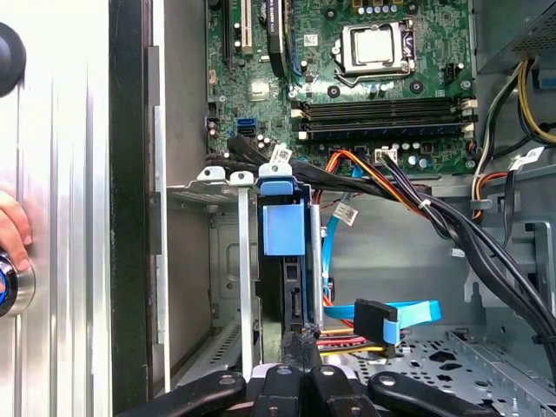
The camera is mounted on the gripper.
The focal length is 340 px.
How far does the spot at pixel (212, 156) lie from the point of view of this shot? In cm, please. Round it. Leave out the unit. 30
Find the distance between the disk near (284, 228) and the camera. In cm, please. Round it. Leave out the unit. 18
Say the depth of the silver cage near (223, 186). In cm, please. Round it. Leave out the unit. 20
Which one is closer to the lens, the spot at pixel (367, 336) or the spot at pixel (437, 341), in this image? spot at pixel (367, 336)
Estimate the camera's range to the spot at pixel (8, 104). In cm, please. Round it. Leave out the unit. 37
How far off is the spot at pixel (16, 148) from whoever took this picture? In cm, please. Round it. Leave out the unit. 36
